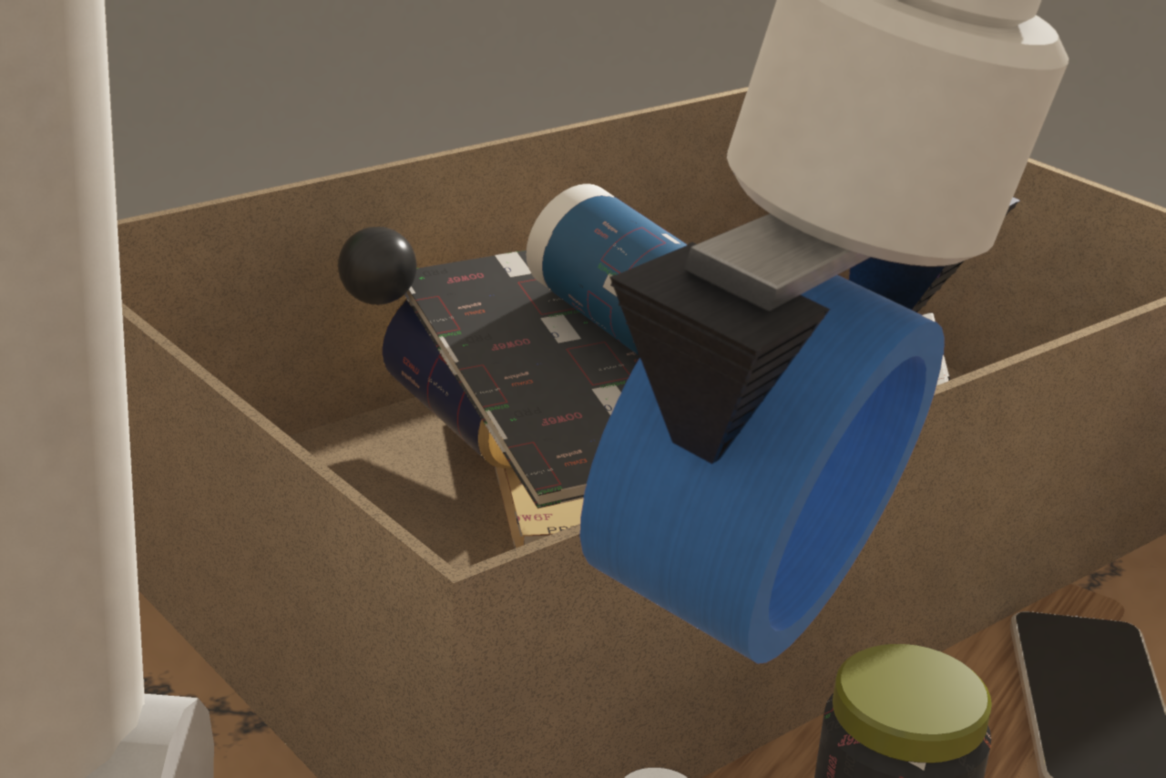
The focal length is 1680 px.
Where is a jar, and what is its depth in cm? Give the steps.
Location: (905, 717)
Endpoints: (824, 711), (990, 711)
Span in pixels = 990 - 824 = 166 px
Physical span ~ 6.9 cm
Distance from the camera = focal length * physical span / span in pixels = 1680 * 6.9 / 166 = 69.8 cm
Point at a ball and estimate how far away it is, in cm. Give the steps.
Location: (377, 265)
Endpoints: (338, 266), (416, 266)
Span in pixels = 416 - 338 = 78 px
Physical span ~ 4.5 cm
Distance from the camera = focal length * physical span / span in pixels = 1680 * 4.5 / 78 = 96.9 cm
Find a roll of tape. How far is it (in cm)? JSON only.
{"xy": [765, 478], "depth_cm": 37.4}
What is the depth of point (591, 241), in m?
0.949
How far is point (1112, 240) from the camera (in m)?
1.077
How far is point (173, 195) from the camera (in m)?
3.515
